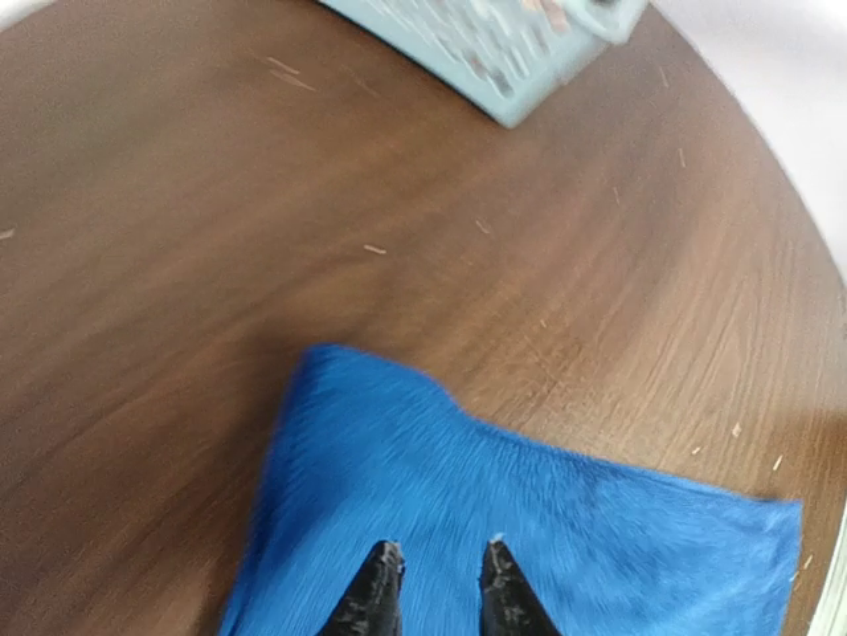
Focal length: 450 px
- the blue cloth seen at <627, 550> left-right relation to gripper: right
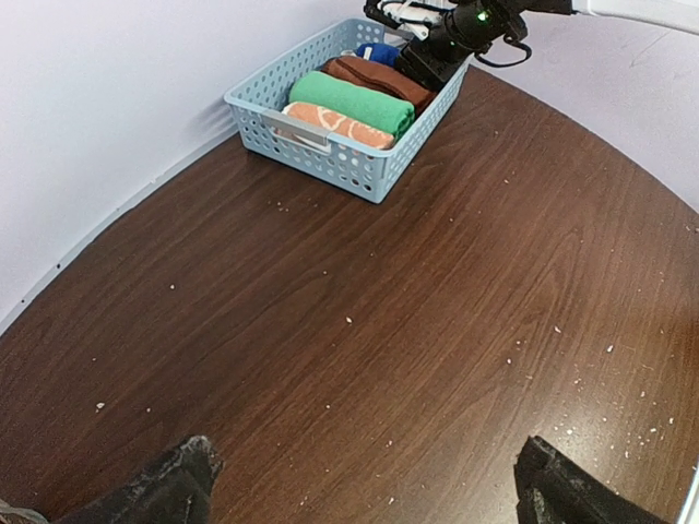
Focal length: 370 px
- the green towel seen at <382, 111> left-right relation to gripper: right
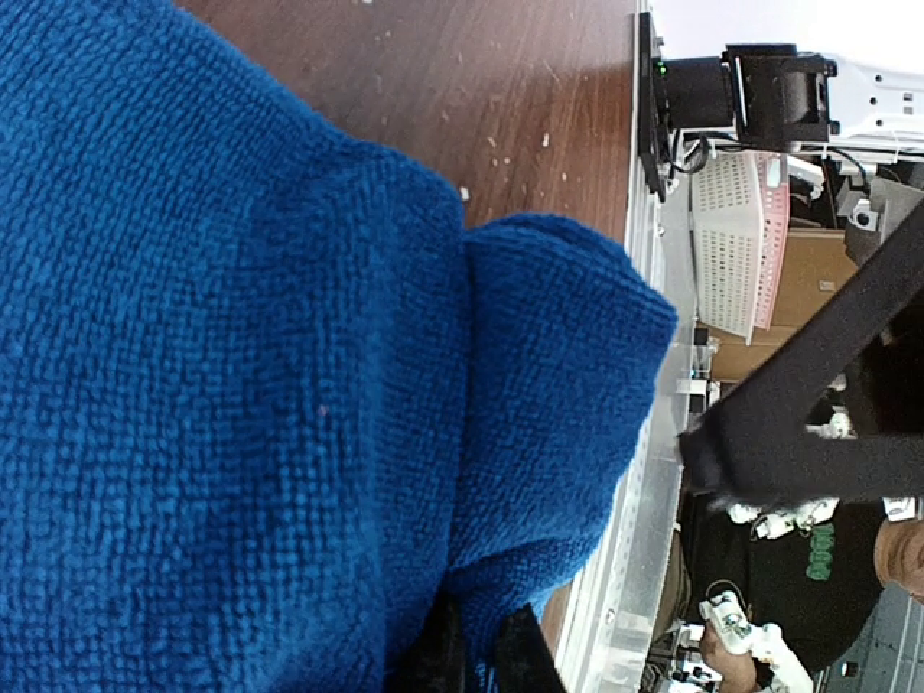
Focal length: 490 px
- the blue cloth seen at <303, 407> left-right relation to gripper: left
